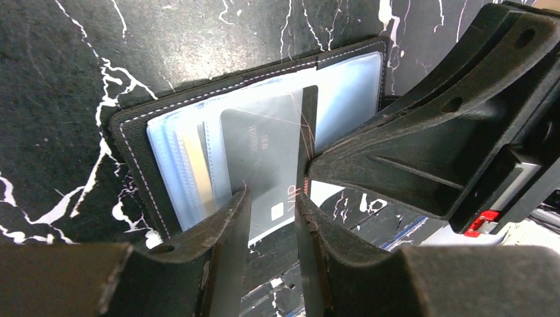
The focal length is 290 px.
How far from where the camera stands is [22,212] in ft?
0.35

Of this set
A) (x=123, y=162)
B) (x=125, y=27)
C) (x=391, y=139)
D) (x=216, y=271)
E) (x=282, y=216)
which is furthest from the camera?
(x=282, y=216)

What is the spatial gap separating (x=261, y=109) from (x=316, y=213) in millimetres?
58

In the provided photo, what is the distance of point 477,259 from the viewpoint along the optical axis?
3.2cm

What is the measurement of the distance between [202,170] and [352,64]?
0.10 meters

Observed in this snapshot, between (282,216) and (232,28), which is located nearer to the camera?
(232,28)

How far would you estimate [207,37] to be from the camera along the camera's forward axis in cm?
11.7

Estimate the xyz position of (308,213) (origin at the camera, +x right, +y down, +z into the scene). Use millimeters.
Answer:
(13, 20, 107)

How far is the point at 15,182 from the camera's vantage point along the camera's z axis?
0.10 m

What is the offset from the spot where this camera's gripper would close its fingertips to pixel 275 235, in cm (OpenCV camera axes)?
(0.2, 3.4, 5.0)

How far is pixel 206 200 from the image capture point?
14.0 centimetres

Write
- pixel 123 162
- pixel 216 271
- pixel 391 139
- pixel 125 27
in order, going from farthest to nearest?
pixel 391 139, pixel 123 162, pixel 125 27, pixel 216 271

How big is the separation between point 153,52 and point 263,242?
136 millimetres

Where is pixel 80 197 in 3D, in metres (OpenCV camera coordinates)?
(-0.080, 0.015, 0.117)

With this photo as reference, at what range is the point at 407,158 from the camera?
6.02 inches

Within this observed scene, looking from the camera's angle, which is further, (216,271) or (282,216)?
(282,216)

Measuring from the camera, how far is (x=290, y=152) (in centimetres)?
15.7

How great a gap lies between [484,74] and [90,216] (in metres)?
0.18

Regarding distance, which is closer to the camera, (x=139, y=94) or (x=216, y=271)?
(x=216, y=271)

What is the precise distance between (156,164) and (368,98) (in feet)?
0.42

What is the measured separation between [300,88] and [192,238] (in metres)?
0.09

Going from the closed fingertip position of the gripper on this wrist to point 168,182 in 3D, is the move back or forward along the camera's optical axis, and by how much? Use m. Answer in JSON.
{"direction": "back", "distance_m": 0.023}

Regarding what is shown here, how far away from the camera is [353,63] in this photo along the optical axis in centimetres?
15.9

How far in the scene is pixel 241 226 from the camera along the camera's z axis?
0.11m

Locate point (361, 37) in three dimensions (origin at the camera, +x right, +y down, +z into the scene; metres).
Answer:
(0.050, -0.071, 0.164)

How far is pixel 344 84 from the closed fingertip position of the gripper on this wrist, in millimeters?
75

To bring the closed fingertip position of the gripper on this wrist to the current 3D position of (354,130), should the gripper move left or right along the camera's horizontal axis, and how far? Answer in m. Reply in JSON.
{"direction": "right", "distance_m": 0.048}
